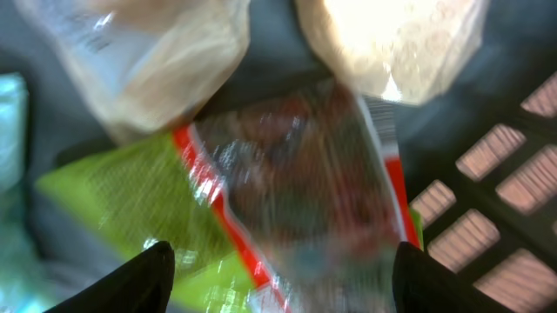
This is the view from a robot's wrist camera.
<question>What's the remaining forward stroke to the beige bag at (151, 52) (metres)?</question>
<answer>Around 0.052 m forward.</answer>
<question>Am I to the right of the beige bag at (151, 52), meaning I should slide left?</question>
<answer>yes</answer>
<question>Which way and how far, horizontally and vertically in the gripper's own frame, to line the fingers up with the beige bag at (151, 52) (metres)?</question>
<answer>Go 0.051 m left and 0.060 m up.</answer>
